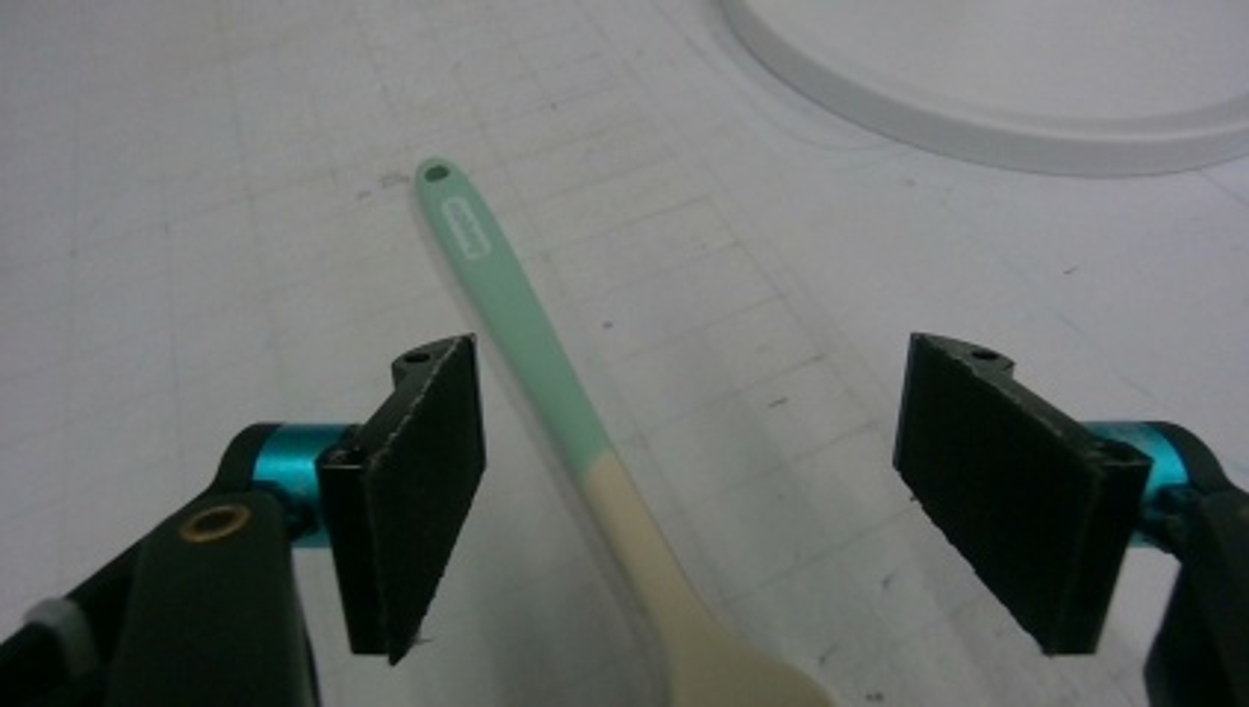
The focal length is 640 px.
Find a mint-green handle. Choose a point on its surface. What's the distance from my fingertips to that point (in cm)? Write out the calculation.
Where the fingertips would meet: at (674, 390), depth ≈ 11.2 cm
Mint-green handle: at (469, 237), depth ≈ 17.1 cm
Forward = object depth − fingertip depth = 17.1 − 11.2 = 5.9 cm
Right of the fingertips ≈ -5.0 cm
Down from the fingertips ≈ -3.7 cm
Straight-line distance = √(forward² + right² + down²) = √(5.9² + (-5.0)² + (-3.7)²) = 8.6 cm
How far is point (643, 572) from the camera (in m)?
0.122
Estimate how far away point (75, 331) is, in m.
0.162
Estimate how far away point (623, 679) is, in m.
0.113
